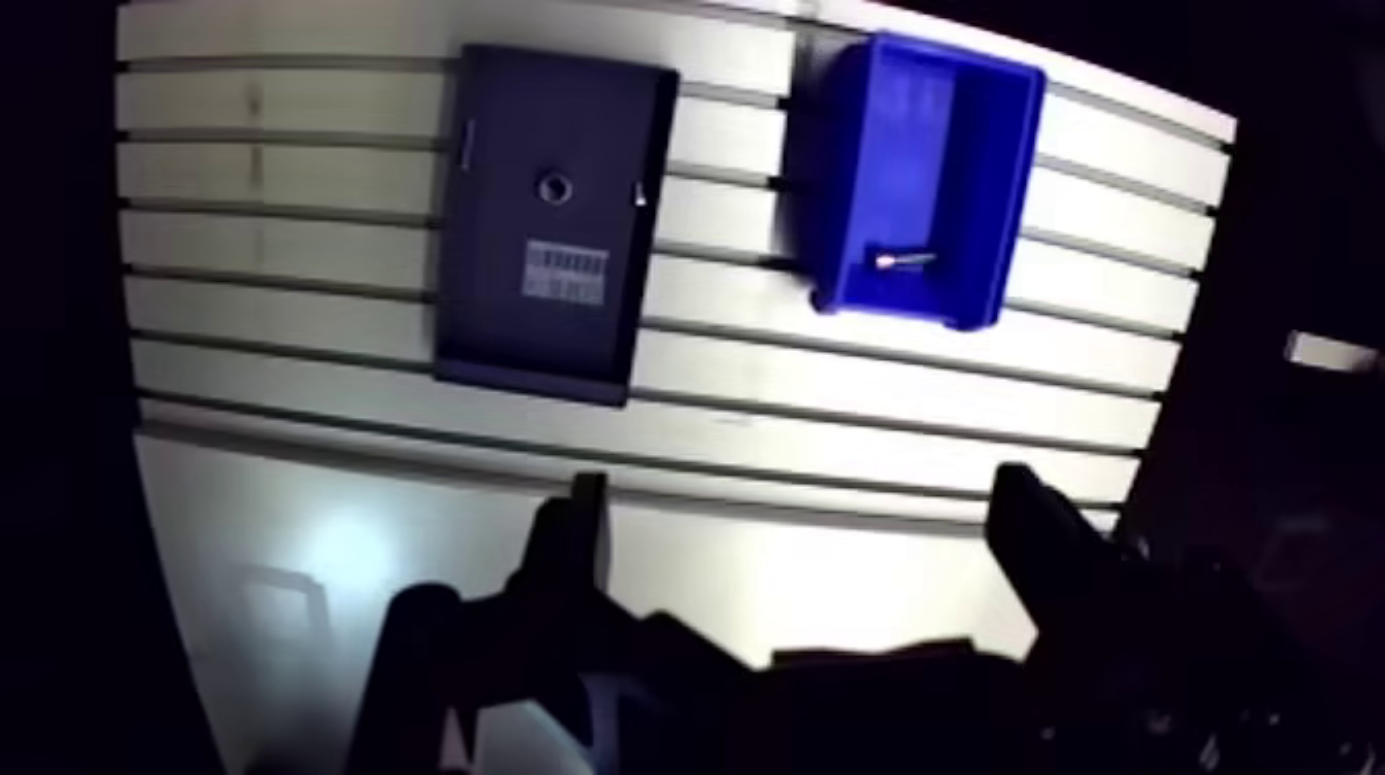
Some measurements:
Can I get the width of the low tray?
approximately 130mm
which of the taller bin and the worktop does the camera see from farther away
the worktop
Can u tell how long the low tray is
approximately 209mm
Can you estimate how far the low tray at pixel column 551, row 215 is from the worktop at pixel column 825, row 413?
approximately 226mm
